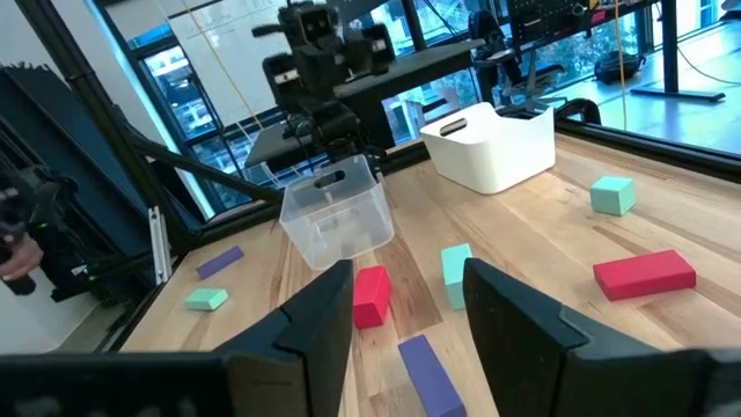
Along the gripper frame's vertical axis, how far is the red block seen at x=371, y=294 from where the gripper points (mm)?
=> down: 149 mm
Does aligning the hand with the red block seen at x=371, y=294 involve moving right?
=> no
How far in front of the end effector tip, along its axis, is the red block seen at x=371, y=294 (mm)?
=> 217 mm
